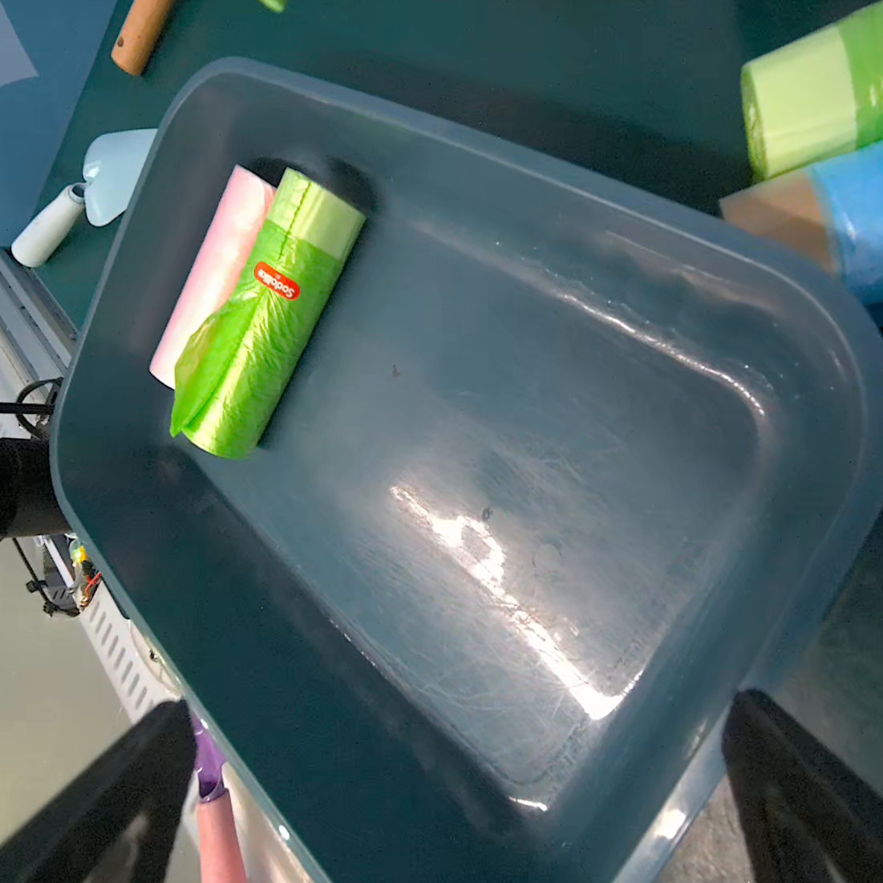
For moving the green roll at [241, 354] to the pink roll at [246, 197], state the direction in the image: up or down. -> Up
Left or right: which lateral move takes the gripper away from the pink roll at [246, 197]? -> Right
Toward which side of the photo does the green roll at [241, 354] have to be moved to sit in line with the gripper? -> Right
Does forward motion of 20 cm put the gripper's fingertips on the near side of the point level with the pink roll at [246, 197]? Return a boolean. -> True
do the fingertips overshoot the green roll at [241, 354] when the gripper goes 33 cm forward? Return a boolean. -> True
